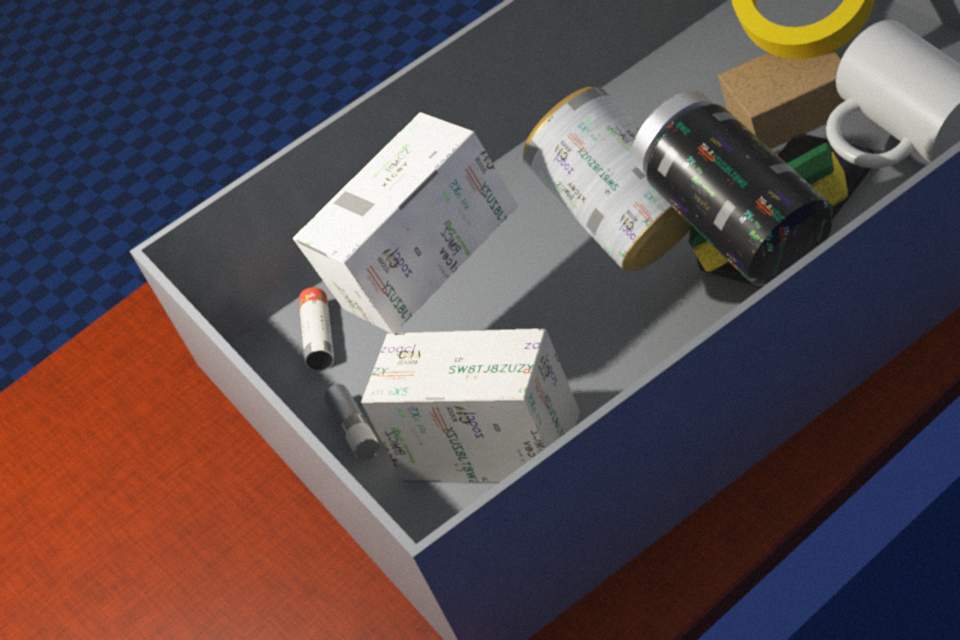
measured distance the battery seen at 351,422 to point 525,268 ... 0.6 ft
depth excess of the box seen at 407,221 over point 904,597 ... 2.2 ft
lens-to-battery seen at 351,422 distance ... 4.2 ft
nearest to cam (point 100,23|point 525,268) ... Point 525,268
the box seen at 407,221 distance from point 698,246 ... 0.6 ft
